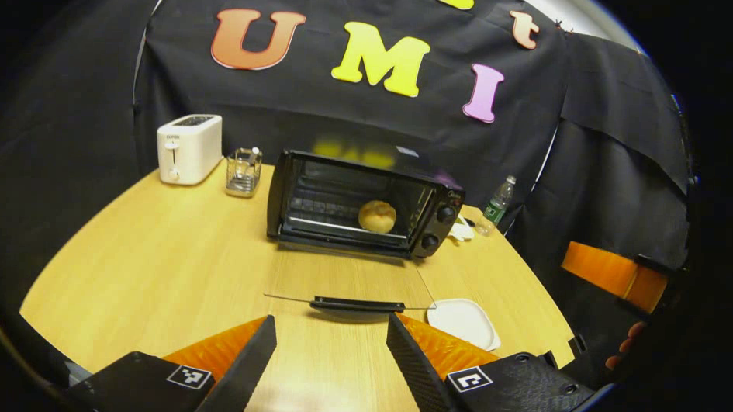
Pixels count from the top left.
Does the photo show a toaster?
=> yes
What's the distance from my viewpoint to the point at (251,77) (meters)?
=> Its depth is about 0.646 meters.
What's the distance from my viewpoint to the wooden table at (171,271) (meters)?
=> Its depth is about 0.272 meters.
